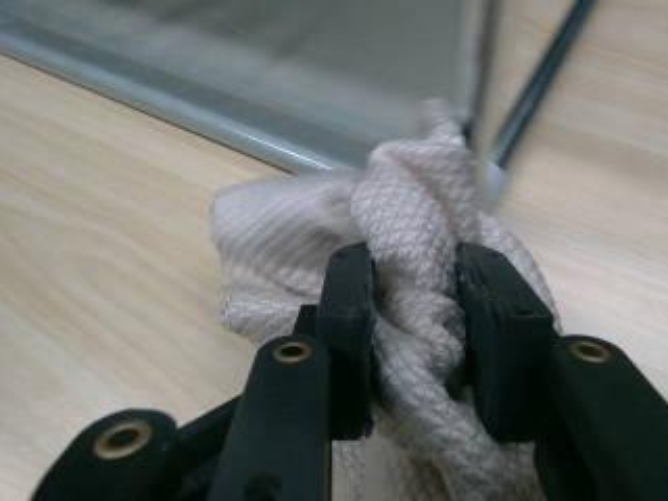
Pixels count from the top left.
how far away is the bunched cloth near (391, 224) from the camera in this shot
0.093 m.
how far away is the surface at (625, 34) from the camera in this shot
0.178 m.
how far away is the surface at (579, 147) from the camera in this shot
0.153 m.
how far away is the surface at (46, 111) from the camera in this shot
0.208 m.
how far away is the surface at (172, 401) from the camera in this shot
0.131 m.
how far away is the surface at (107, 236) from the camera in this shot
0.166 m.
